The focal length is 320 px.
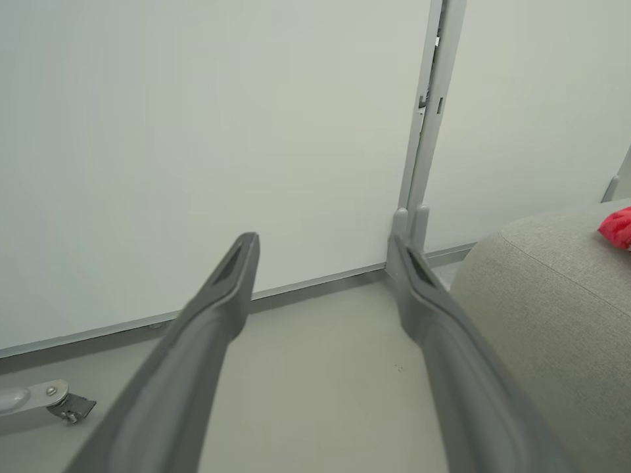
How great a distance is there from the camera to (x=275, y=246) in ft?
2.262

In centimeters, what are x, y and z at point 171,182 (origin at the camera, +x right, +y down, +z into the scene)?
(-24.4, -9.1, 54.3)

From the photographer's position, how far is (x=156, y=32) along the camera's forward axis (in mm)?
438

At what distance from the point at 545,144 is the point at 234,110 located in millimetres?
865

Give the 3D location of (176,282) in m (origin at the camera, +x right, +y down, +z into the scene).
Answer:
(-0.272, 0.091, 0.636)

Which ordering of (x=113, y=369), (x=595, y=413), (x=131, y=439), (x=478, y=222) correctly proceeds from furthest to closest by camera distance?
(x=478, y=222) > (x=113, y=369) > (x=595, y=413) > (x=131, y=439)

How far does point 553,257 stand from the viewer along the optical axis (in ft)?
1.464

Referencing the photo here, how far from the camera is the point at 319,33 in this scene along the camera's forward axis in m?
0.528

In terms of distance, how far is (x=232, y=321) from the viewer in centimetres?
8.5

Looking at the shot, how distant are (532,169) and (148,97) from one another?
987 mm

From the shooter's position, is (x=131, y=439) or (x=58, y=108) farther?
(x=58, y=108)

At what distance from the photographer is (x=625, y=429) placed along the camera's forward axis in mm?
339

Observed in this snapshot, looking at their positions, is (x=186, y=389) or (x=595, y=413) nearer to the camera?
(x=186, y=389)

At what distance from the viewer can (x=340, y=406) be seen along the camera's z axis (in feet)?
1.939

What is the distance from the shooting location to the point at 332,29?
0.531m

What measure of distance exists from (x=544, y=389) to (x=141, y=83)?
0.705 meters

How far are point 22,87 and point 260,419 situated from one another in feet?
2.019

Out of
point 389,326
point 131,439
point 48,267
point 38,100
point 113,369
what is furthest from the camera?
point 389,326

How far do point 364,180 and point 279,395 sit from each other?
464mm

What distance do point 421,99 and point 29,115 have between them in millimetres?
678

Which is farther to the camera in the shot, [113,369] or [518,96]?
[518,96]

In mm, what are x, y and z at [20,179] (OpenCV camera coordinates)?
(-431, -84, 451)

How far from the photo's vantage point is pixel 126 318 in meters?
0.629
